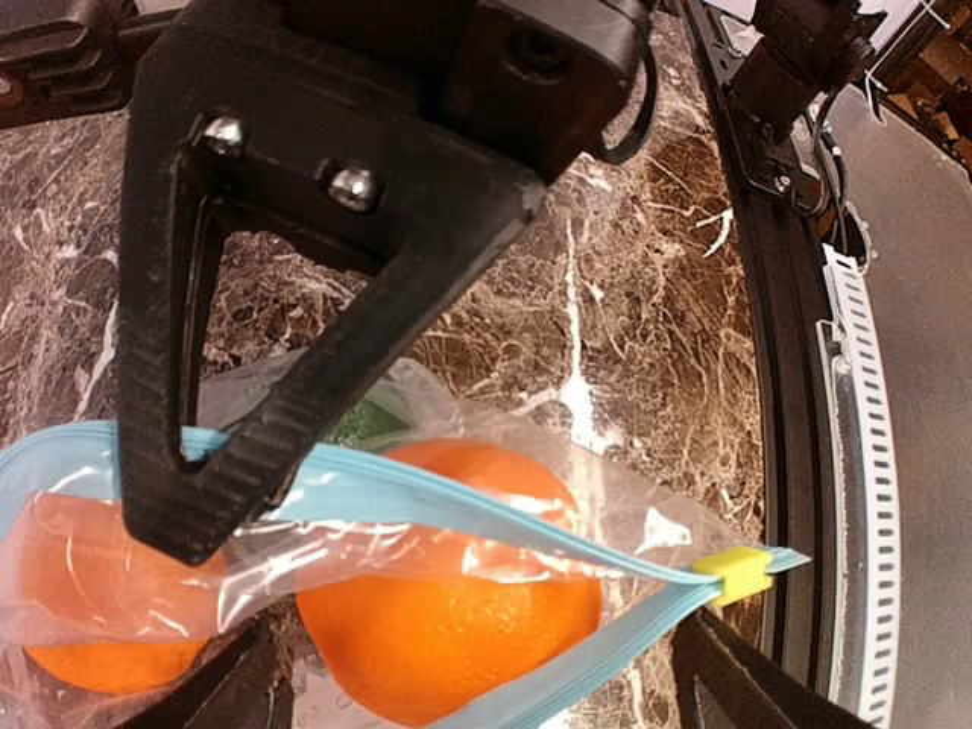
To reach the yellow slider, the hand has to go right.
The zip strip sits 3.0 centimeters from the gripper's fingertips.
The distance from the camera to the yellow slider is 8.6 centimeters.
